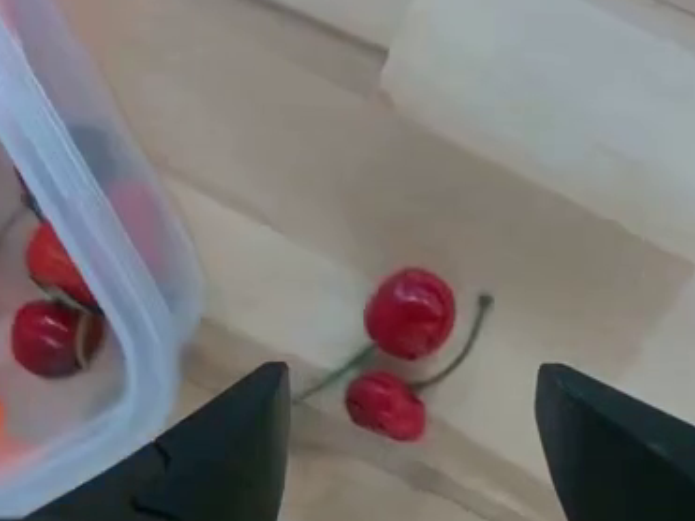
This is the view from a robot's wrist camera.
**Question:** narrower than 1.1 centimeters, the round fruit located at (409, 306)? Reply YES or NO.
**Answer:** NO.

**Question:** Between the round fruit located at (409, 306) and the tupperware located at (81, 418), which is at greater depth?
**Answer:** The tupperware.

